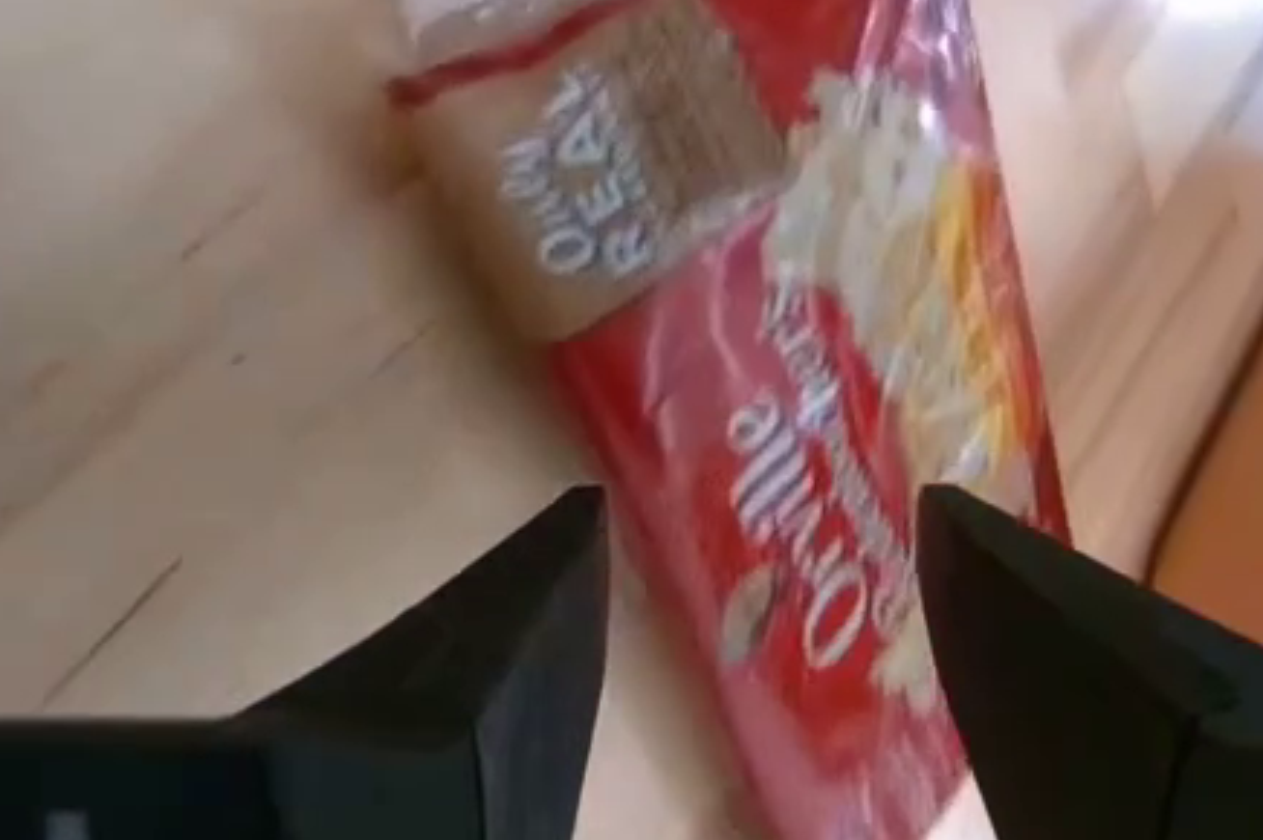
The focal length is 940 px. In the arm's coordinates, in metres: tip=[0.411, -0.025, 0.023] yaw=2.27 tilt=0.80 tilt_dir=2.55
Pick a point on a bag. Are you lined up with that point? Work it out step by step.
Bag: at (751, 325)
Where the gripper would land if lowered vertically: (683, 491)
Offset right in the image: about 0.011 m
Offset up in the image: about 0.019 m
Image right, in the arm's axes = (cos(yaw), sin(yaw)) = (cos(2.27), sin(2.27)) = (-0.644, 0.765)
Image up, in the arm's axes = (-sin(yaw), cos(yaw)) = (-0.765, -0.644)
Move = offset right * image right + offset up * image up = 0.011 * (-0.644, 0.765) + 0.019 * (-0.765, -0.644) = (-0.022, -0.004) m
New position = tip + move = (0.411, -0.025) + (-0.022, -0.004) = (0.389, -0.029) m
Distance to move = sqrt((-0.022)^2 + (-0.004)^2) = 0.022 m
Lined up (within 0.02 m)? 0.022 >= 0.02, so no
